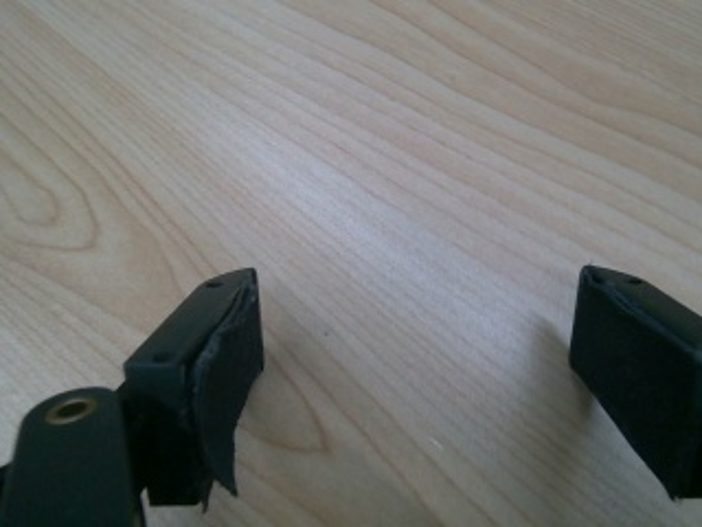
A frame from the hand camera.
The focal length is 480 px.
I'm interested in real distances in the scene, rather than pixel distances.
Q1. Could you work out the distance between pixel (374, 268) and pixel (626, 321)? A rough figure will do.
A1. 6 cm

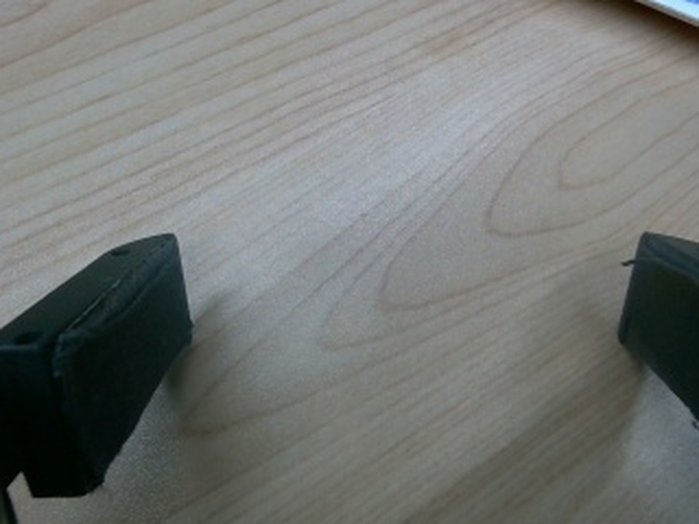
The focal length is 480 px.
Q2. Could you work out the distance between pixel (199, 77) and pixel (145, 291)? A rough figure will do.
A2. 7 cm

